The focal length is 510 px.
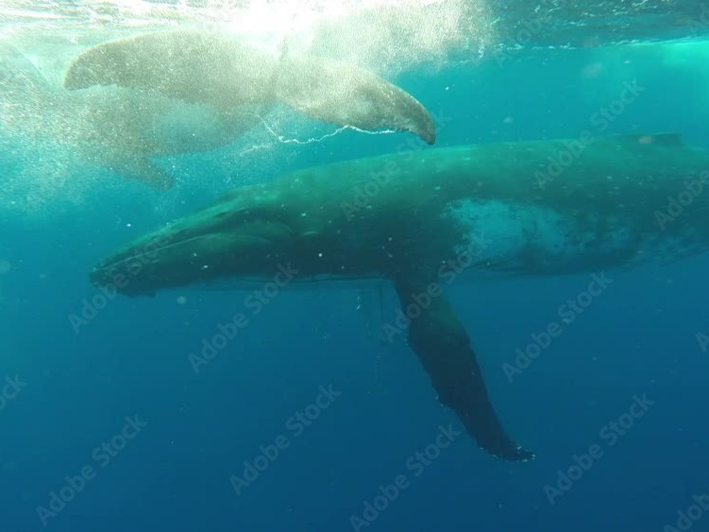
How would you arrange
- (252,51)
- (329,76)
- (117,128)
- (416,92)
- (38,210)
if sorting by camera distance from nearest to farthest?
1. (329,76)
2. (252,51)
3. (117,128)
4. (416,92)
5. (38,210)

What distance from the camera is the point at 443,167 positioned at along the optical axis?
838 centimetres

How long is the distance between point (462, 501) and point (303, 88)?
20.5 metres

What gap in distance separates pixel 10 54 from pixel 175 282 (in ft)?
47.4

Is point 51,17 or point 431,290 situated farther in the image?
point 51,17

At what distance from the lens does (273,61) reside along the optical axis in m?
9.05

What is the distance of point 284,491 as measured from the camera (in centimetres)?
2565

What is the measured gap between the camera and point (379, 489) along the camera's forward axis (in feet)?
75.2

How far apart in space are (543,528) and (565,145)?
62.1 ft

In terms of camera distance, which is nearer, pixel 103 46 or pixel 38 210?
pixel 103 46

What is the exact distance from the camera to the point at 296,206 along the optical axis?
25.4 feet

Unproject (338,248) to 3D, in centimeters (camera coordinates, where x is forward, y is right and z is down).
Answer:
(785, -25, -28)

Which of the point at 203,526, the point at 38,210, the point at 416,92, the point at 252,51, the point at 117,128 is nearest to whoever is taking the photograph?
the point at 252,51

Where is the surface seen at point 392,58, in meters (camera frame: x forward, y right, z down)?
(21.63, 1.56, -8.70)

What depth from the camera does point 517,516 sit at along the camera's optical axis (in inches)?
885

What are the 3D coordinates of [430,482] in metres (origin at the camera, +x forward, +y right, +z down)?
(23.25, 3.36, 9.68)

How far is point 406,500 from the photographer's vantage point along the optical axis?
22.7m

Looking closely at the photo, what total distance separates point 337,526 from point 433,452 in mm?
5663

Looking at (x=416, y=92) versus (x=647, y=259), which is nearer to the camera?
(x=647, y=259)

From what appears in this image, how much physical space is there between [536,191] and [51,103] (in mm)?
18118

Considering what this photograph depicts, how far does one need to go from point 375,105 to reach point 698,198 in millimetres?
6691

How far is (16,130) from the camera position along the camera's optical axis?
77.5 feet

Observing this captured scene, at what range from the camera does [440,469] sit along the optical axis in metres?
23.7
